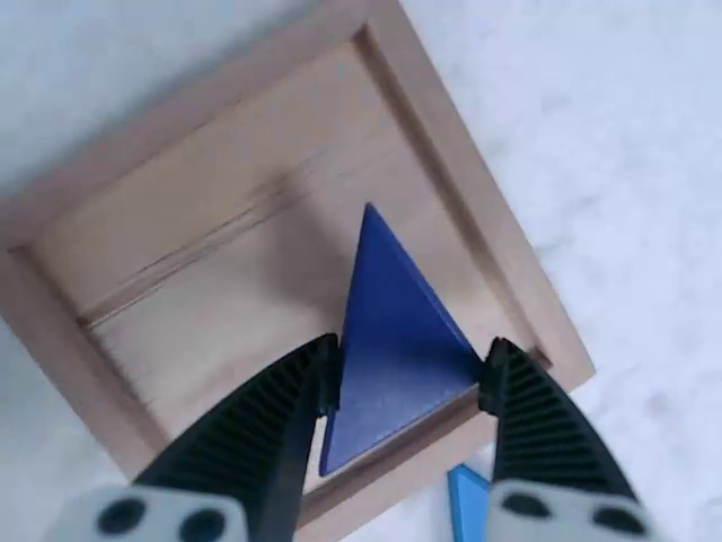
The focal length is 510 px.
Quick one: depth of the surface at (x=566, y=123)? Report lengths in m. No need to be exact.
In this image, the depth of the surface at (x=566, y=123) is roughly 0.15 meters.
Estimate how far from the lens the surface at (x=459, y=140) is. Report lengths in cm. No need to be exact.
Along the camera's viewing axis, the surface at (x=459, y=140) is 14 centimeters out.
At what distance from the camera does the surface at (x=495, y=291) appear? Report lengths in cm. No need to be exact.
The estimated depth of the surface at (x=495, y=291) from the camera is 15 centimeters.
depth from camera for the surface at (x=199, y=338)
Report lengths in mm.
The surface at (x=199, y=338) lies at roughly 142 millimeters from the camera.
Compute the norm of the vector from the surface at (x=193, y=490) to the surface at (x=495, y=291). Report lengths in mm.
The surface at (x=193, y=490) and the surface at (x=495, y=291) are 104 millimeters apart.
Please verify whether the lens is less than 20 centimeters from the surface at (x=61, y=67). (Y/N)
Y
